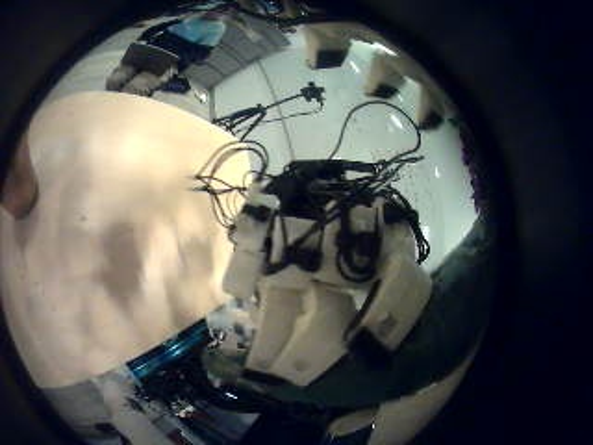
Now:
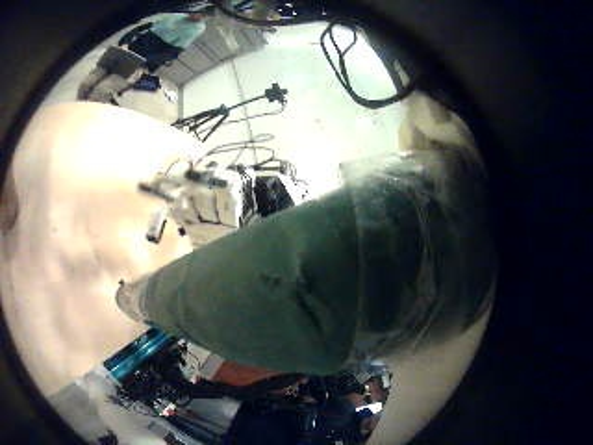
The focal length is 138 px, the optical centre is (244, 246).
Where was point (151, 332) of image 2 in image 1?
[182, 334]
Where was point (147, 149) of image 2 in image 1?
[188, 142]
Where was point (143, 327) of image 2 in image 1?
[174, 328]
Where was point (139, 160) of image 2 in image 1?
[180, 153]
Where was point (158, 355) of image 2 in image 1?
[185, 357]
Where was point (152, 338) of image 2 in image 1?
[182, 339]
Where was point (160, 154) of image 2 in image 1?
[201, 149]
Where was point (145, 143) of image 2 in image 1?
[186, 137]
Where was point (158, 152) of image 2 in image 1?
[199, 147]
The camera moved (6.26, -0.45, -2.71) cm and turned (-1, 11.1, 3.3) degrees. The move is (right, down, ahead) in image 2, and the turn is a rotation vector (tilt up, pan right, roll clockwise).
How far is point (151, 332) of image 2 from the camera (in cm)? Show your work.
Same point in image 1: (182, 334)
Lens distortion: too large to triangulate
Depth ≈ 38.6 cm
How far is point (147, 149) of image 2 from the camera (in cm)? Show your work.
Same point in image 1: (188, 142)
Lens distortion: too large to triangulate
Depth ≈ 37.1 cm
